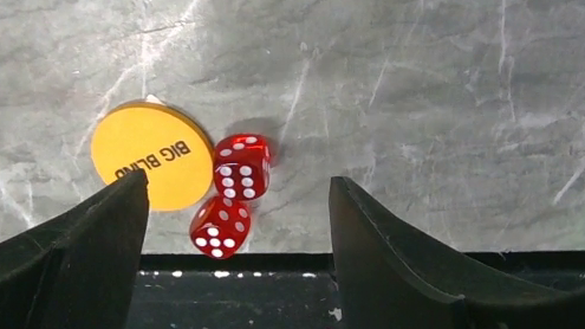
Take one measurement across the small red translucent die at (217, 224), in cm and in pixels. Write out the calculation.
True span: about 2.1 cm
Opposite edges: (197, 214), (245, 238)
Span in pixels = sqrt((245 - 197)^2 + (238 - 214)^2) = 54 px
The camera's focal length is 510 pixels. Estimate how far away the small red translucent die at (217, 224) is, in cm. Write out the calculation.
Distance from the camera = focal length * true span / span in pixels = 510 * 2.1 / 54 = 19.8 cm
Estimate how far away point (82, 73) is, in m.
0.183
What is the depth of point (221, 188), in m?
0.180
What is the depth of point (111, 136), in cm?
19.2
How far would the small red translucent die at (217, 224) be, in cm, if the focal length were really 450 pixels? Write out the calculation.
Distance from the camera = focal length * true span / span in pixels = 450 * 2.1 / 54 = 17.5 cm
